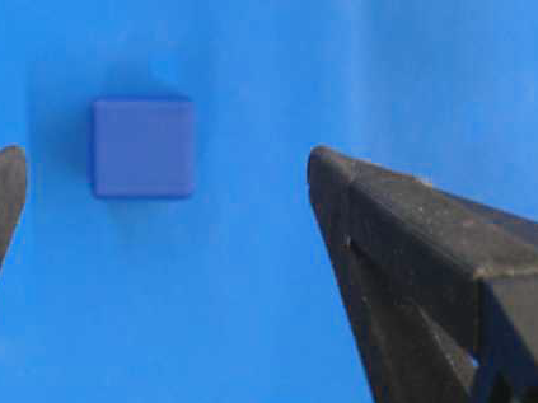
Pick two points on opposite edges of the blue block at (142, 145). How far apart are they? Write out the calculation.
Physical size: about 4.0 cm
Opposite edges: (89, 145), (195, 145)
Size in pixels = 195 - 89 = 106 px
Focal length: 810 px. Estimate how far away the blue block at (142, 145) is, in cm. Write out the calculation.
Distance = focal length * physical size / size in pixels = 810 * 4.0 / 106 = 30.6 cm
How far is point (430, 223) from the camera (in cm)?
11.1
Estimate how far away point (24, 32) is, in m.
0.345
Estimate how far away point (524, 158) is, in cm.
35.8
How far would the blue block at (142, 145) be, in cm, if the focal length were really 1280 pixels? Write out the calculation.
Distance = focal length * physical size / size in pixels = 1280 * 4.0 / 106 = 48.3 cm
